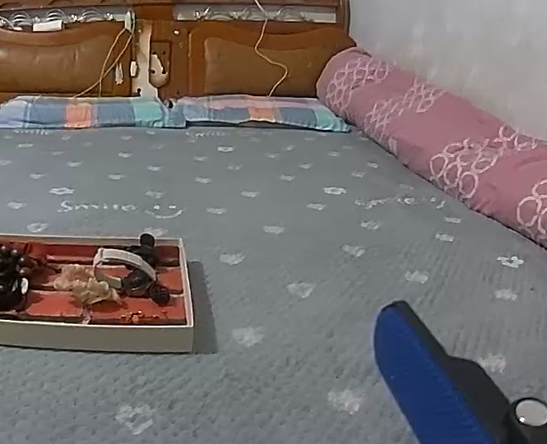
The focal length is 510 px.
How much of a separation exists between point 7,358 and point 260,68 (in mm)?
1825

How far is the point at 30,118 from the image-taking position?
1574 millimetres

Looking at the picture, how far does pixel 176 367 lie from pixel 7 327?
18.3 centimetres

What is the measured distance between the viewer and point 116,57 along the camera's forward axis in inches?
77.28

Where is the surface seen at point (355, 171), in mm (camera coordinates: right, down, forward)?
(217, -127, 1314)

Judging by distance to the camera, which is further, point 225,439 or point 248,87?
point 248,87

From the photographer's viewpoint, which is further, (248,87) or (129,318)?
(248,87)

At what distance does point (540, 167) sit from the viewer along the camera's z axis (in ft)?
3.119

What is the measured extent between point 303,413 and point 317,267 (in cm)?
32.3

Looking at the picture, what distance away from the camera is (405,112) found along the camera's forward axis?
1.519m

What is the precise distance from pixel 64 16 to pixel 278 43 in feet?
3.146

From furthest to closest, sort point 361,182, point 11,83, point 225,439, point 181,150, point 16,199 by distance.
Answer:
point 11,83
point 181,150
point 361,182
point 16,199
point 225,439

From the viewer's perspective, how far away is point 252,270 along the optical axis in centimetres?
73.4

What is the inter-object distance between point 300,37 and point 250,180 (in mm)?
1217

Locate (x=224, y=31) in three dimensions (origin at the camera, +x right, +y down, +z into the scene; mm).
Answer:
(-194, -822, 2089)

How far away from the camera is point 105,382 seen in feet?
1.510

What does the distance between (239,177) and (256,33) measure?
116.5 centimetres

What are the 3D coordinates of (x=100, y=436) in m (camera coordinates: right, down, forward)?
(-0.138, 0.189, 0.393)

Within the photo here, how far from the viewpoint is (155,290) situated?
0.618 meters

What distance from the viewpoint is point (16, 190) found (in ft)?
3.166

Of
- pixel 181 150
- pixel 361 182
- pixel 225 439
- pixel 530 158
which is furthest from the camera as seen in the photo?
pixel 181 150

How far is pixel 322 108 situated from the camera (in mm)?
1895
